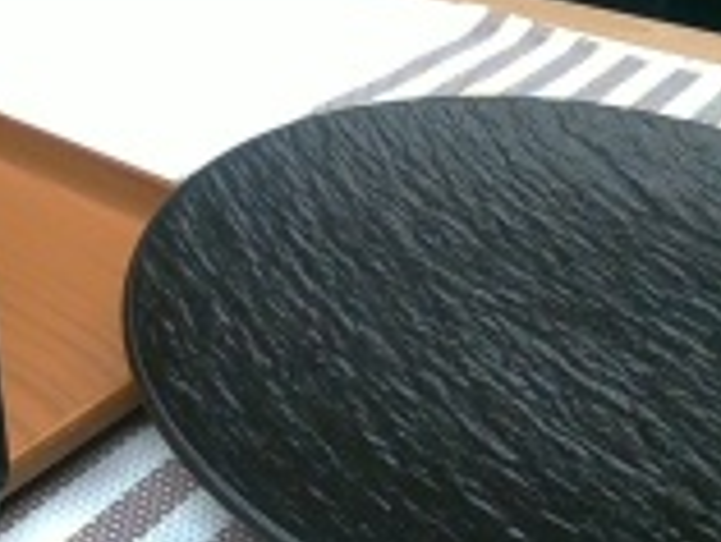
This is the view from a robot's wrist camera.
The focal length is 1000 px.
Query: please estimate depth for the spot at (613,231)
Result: 0.274 metres
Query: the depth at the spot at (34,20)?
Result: 0.457 metres
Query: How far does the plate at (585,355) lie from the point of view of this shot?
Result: 0.231 metres
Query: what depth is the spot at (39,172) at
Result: 0.320 metres
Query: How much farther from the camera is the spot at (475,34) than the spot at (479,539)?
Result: 0.276 metres
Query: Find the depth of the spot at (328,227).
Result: 0.261 metres
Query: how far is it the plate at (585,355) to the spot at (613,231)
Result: 0.056 metres
